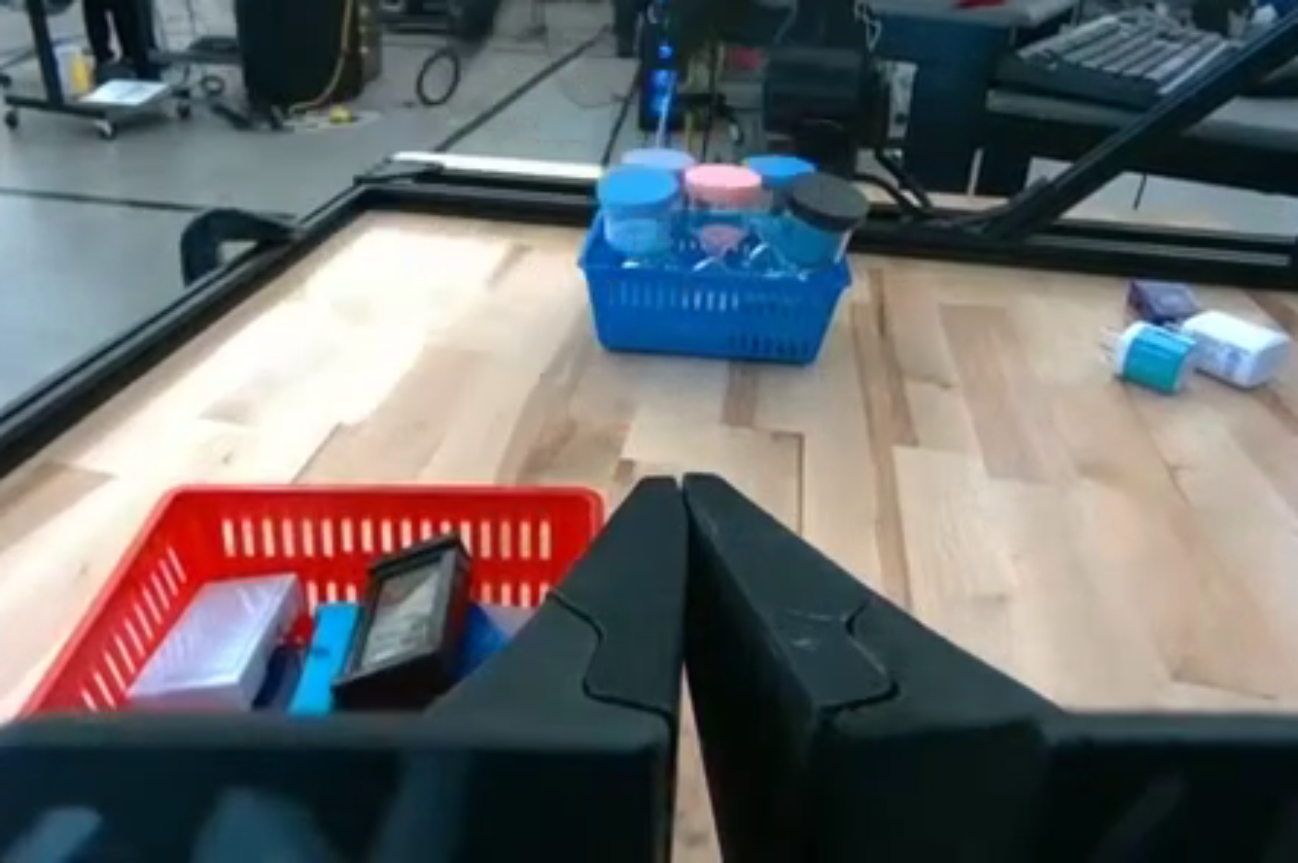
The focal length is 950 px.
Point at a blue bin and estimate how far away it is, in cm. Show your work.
Position in the image: (719, 313)
Edge pixels: (587, 282), (828, 322)
Span in pixels = sqrt((828 - 587)**2 + (322 - 282)**2) = 244 px
True span ~ 13.7 cm
Depth = focal length * true span / span in pixels = 950 * 13.7 / 244 = 53.3 cm
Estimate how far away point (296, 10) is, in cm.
414.9
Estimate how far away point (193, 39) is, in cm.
461.3
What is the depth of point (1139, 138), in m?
0.663
